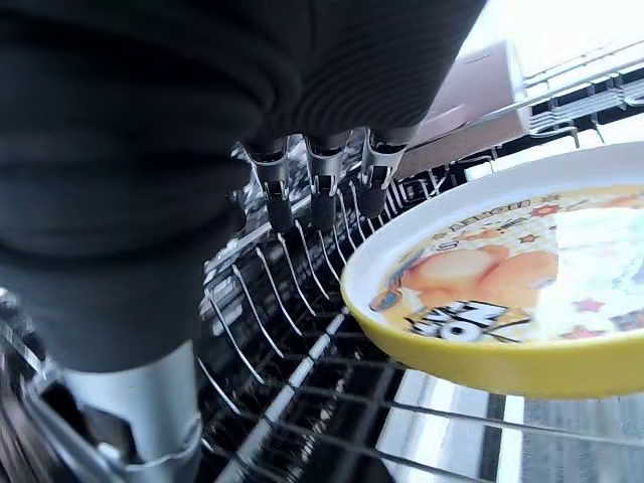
Prompt: What is the distance between the camera and point 184,276 (centimetres)? A rough figure will do.
Response: 6

Prompt: Point 470,310 and point 503,204: which of them is farther from the lens?
Response: point 503,204

Prompt: Can you tell how far point 487,252 is from the camera (centimetres)? A rough figure will do.
Response: 19

Prompt: Quick one: point 467,278 or point 154,294, which is farther out from the camera?
Response: point 467,278

Prompt: What distance is point 152,359 from the camera at (centimetres)? A rough figure will do.
Response: 7

Prompt: Compute the norm of the vector from point 152,359 to point 154,294. (in centimetres) A rough figure will do.
Response: 2

